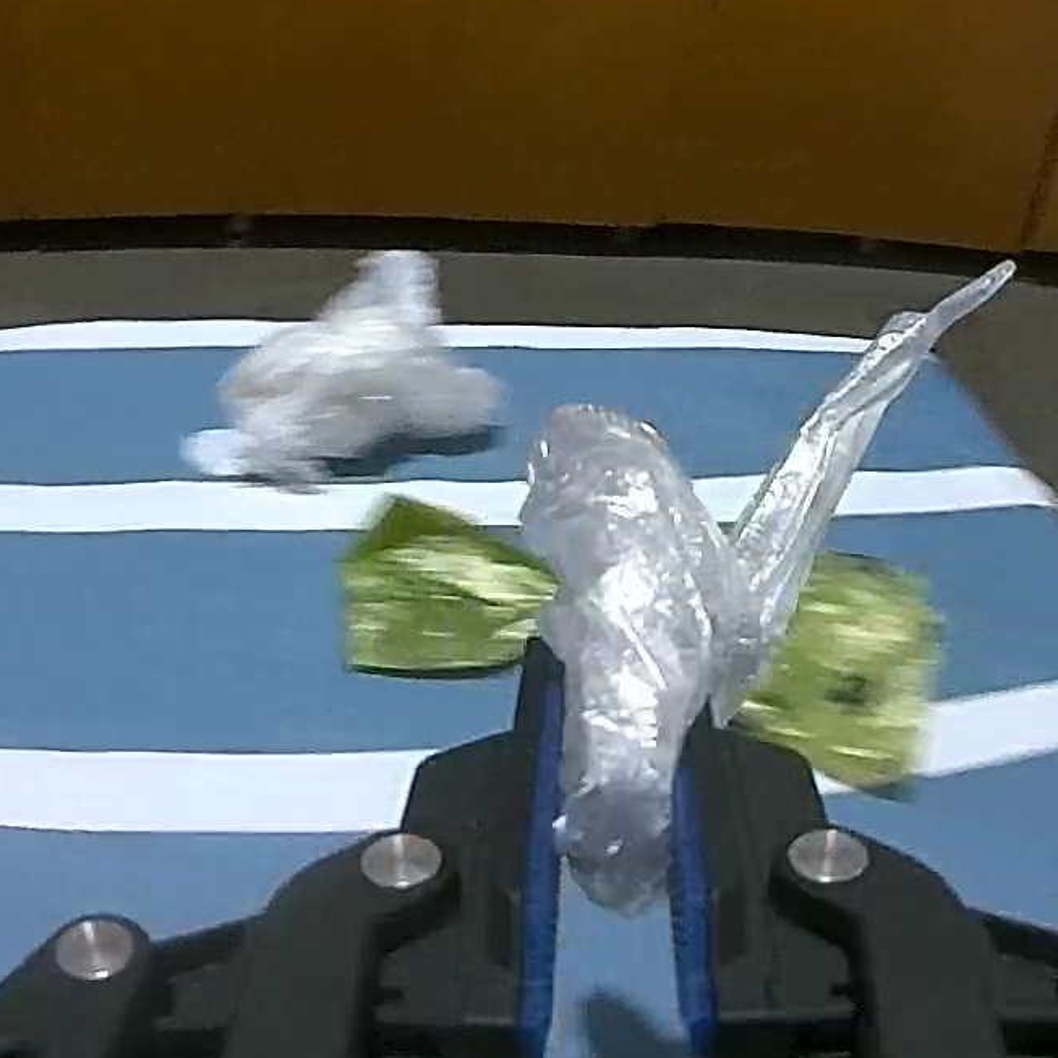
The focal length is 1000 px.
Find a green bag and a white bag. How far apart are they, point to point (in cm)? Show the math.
Green bag: pixel (441, 608), depth ≈ 31.8 cm
White bag: pixel (341, 388), depth ≈ 37.5 cm
Gap across the image ≈ 8.9 cm
Depth gap = 37.5 − 31.8 = 5.7 cm
Total distance = √(gap across the image² + depth gap²) = √(8.9² + 5.7²) = 10.6 cm
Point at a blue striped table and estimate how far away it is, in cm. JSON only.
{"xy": [2, 647], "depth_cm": 28.1}
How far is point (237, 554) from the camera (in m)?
0.34
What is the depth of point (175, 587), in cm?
32.0
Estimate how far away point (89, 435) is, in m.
0.38
